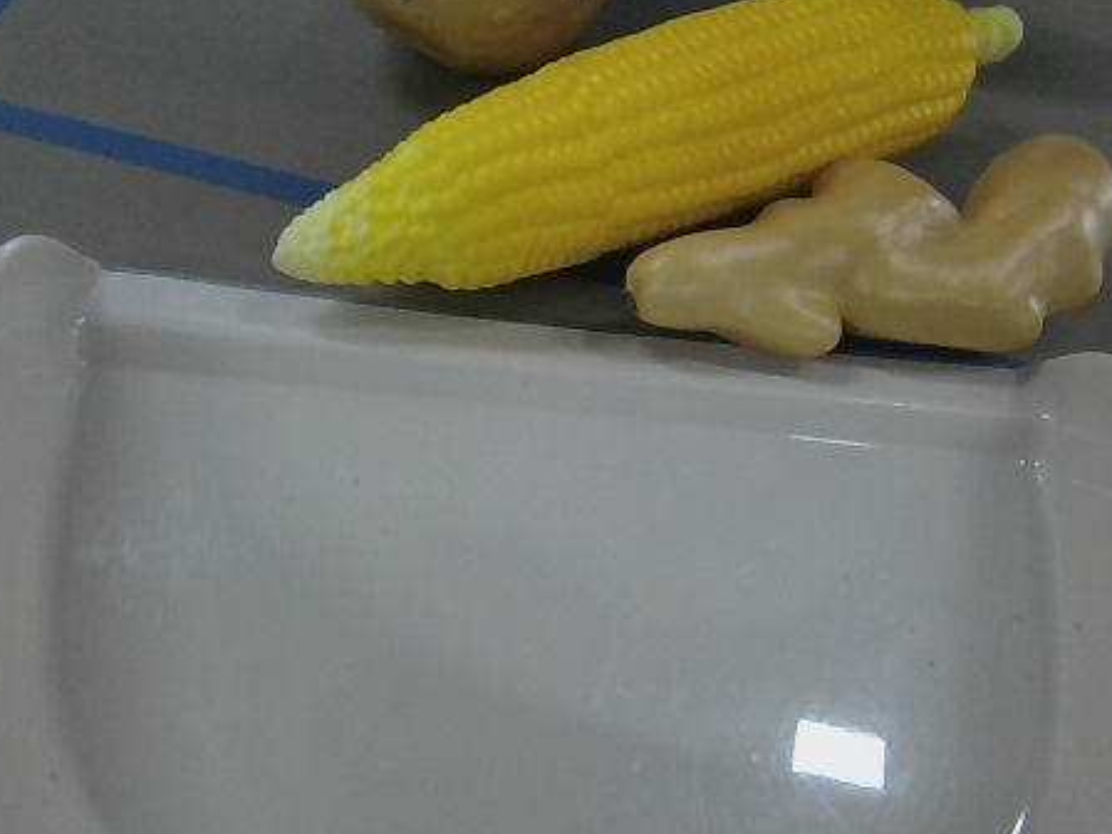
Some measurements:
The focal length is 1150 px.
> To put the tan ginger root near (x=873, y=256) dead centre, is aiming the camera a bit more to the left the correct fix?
no
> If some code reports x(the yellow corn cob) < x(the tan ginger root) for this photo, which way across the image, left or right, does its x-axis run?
right
